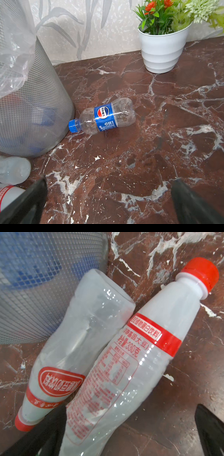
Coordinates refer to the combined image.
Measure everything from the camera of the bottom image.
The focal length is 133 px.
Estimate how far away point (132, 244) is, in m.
0.156
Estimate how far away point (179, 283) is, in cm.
10.5
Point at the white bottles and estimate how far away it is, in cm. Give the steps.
Position in the image: (146, 352)
Edge pixels: (110, 340), (161, 378)
Size in pixels = sqrt((161 - 110)^2 + (378 - 340)^2) = 64 px
Physical size ≈ 4.9 cm
Depth = focal length * physical size / size in pixels = 133 * 4.9 / 64 = 10.2 cm
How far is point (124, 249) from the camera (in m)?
0.159
